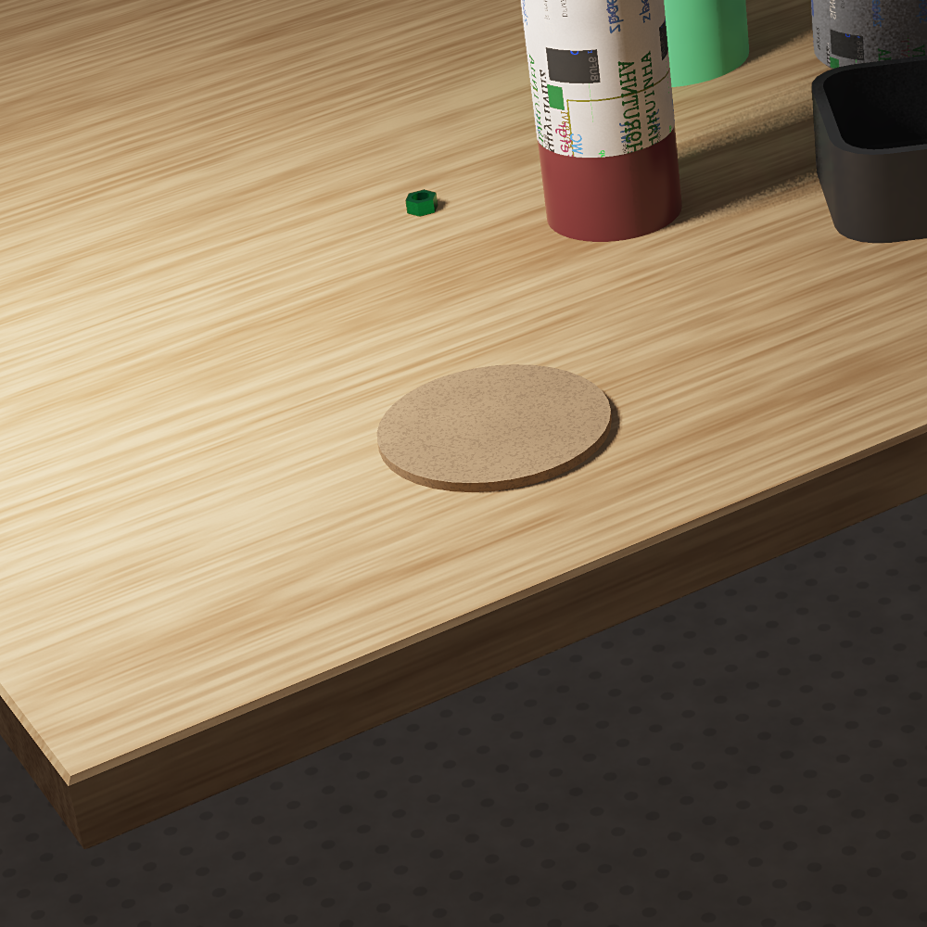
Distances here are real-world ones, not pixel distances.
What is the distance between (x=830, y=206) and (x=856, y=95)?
0.068 metres

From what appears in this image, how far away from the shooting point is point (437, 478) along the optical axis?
0.993 meters

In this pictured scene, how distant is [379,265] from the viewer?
3.820 feet

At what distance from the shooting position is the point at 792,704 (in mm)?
2449

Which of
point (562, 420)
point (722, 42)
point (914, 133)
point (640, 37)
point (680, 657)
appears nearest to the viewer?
point (562, 420)

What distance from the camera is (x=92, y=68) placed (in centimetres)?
141.2

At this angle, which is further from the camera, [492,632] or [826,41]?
[826,41]

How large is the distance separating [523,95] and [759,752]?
3.920ft

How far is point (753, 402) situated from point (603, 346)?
80mm

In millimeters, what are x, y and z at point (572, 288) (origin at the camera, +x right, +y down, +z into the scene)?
(46, -73, 1123)

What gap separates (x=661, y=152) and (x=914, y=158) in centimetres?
11.0

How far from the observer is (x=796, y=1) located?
1.371 meters

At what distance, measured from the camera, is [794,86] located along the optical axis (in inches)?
50.27

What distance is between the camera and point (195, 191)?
4.125 ft

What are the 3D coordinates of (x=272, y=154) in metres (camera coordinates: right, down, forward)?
(-0.092, -0.148, 1.284)

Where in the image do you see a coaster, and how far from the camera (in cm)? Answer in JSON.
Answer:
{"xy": [494, 428], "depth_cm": 102.0}

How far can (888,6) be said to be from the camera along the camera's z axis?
1241mm

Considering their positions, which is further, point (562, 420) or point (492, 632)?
point (562, 420)
